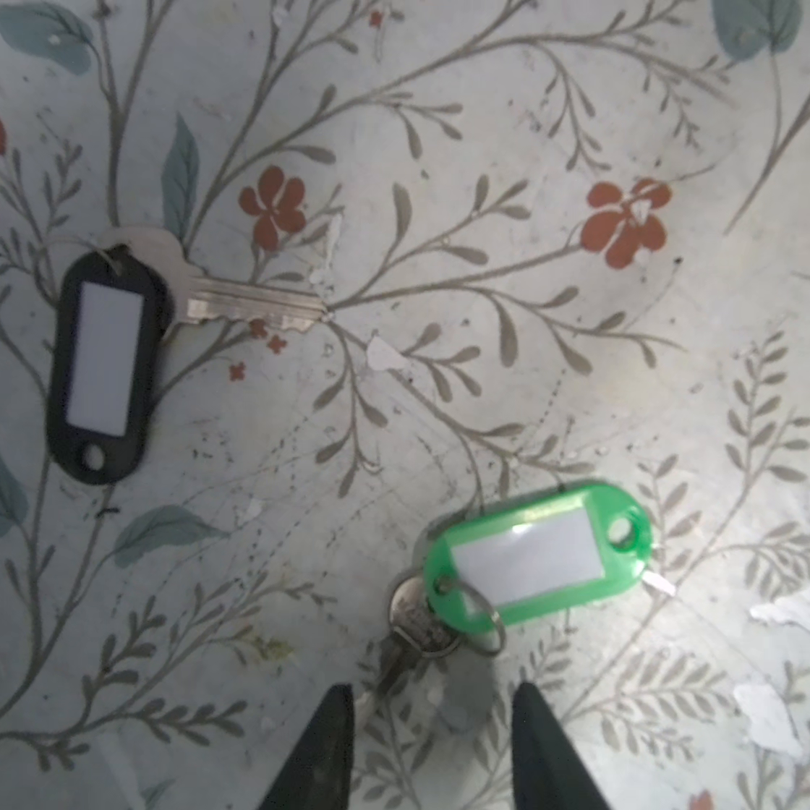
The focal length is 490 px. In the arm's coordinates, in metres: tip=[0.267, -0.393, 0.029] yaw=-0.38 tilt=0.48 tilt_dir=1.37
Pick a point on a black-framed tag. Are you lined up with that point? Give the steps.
Black-framed tag: at (112, 302)
Spot straight below the gripper: (430, 678)
Gap right in the picture ≈ -0.069 m
Gap up in the picture ≈ 0.078 m
Picture right, in the arm's axes = (cos(yaw), sin(yaw)) = (cos(-0.38), sin(-0.38)) = (0.929, -0.371)
Picture up, in the arm's axes = (-sin(yaw), cos(yaw)) = (0.371, 0.929)
Move = gap right * picture right + gap up * picture up = -0.069 * (0.929, -0.371) + 0.078 * (0.371, 0.929) = (-0.035, 0.098) m
Target = tip + move = (0.267, -0.393) + (-0.035, 0.098) = (0.232, -0.295) m
Length of the move = sqrt((-0.035)^2 + 0.098^2) = 0.104 m
Lined up (within 0.02 m)? 0.104 >= 0.02, so no
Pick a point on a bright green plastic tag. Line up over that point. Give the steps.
Bright green plastic tag: at (536, 555)
Spot straight below the gripper: (430, 678)
Gap right in the picture ≈ 0.024 m
Gap up in the picture ≈ 0.027 m
Picture right, in the arm's axes = (cos(yaw), sin(yaw)) = (cos(-0.38), sin(-0.38)) = (0.929, -0.371)
Picture up, in the arm's axes = (-sin(yaw), cos(yaw)) = (0.371, 0.929)
Move = gap right * picture right + gap up * picture up = 0.024 * (0.929, -0.371) + 0.027 * (0.371, 0.929) = (0.032, 0.016) m
Target = tip + move = (0.267, -0.393) + (0.032, 0.016) = (0.299, -0.377) m
Length of the move = sqrt(0.032^2 + 0.016^2) = 0.036 m
Lined up before moving (within 0.02 m)? 0.036 >= 0.02, so no
